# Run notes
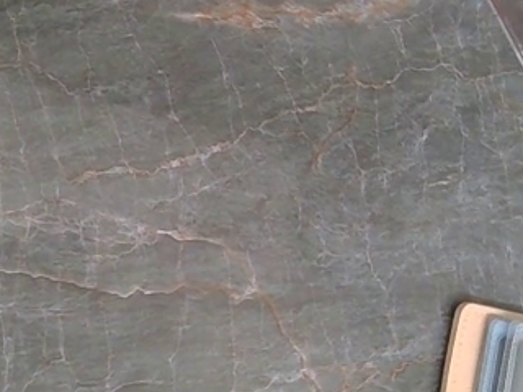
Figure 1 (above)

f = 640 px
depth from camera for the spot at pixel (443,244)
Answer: about 0.262 metres
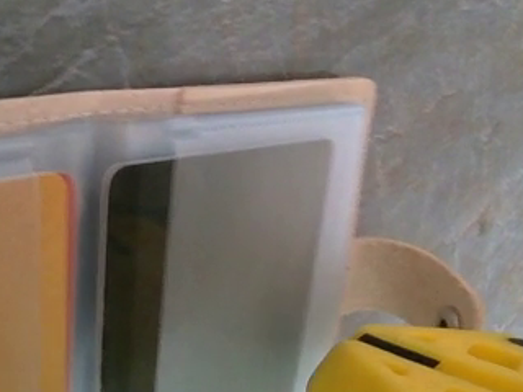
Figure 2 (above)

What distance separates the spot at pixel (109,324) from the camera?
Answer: about 0.100 metres
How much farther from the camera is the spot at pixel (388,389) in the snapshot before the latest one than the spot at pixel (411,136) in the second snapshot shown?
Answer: 0.070 metres
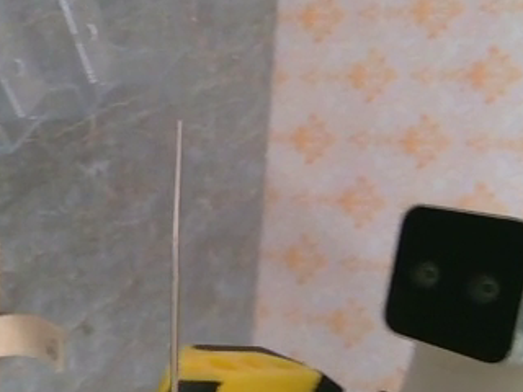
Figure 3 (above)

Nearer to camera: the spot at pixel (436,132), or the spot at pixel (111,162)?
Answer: the spot at pixel (111,162)
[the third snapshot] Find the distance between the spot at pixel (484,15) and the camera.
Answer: about 0.719 metres
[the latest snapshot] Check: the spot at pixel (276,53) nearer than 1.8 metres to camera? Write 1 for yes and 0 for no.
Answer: 1
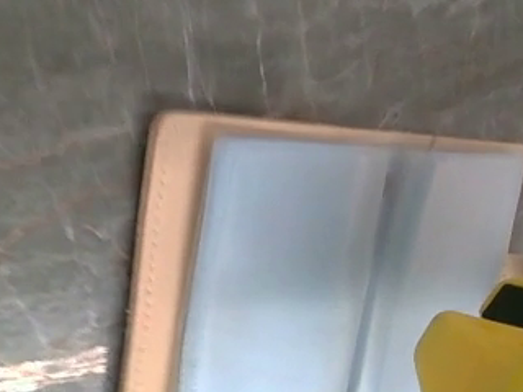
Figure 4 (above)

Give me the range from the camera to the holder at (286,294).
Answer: about 0.176 metres
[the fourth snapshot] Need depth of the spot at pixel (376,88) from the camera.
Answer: about 0.193 metres
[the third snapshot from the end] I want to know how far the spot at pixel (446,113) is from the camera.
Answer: about 0.192 metres
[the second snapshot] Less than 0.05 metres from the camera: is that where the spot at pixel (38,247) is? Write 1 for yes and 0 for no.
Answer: 0
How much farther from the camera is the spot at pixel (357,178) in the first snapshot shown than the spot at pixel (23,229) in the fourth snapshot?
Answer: 0.122 metres
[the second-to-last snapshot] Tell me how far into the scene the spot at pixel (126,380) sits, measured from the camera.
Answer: about 0.447 metres
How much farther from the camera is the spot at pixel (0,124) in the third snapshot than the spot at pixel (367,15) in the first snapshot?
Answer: 0.046 metres
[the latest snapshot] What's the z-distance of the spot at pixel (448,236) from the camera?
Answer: about 0.220 metres
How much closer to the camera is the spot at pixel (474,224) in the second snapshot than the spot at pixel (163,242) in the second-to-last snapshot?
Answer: 0.256 metres
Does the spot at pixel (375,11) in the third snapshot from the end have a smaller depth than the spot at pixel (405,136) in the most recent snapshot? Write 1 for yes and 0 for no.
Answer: 1
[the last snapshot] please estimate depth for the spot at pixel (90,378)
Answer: about 0.150 metres
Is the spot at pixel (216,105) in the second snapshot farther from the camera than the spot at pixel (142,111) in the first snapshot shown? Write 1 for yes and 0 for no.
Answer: 0
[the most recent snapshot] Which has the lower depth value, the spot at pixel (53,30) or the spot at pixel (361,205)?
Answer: the spot at pixel (53,30)
